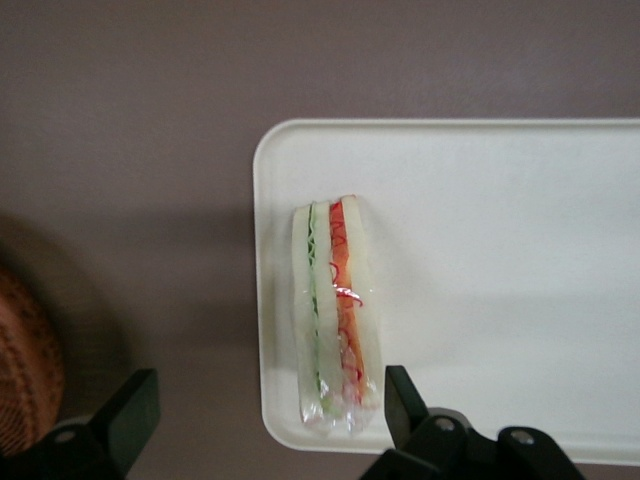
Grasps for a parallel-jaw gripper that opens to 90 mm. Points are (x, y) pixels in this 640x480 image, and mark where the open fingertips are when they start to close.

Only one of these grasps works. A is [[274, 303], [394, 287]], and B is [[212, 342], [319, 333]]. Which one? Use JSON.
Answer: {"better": "A", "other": "finger_hits_object"}

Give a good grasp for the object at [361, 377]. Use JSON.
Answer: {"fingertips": [[280, 318], [391, 310]]}

